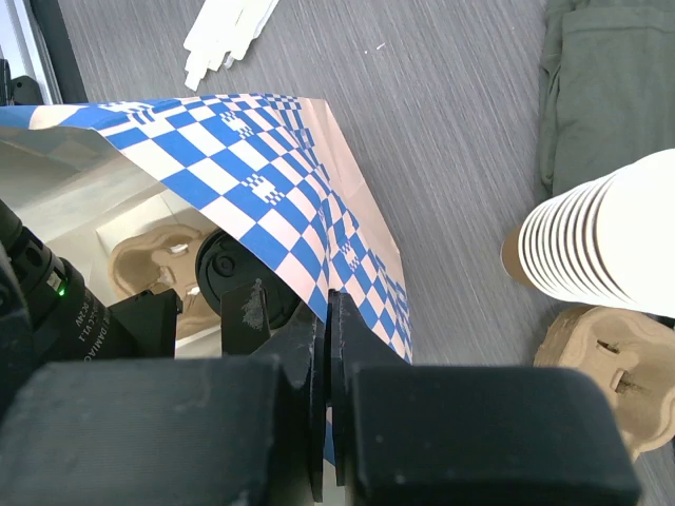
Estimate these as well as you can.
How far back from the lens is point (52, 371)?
3.5 cm
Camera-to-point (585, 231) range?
23.0 cm
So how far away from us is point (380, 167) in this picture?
44.3 cm
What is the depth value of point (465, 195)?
43.7 cm
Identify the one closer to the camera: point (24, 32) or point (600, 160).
point (600, 160)
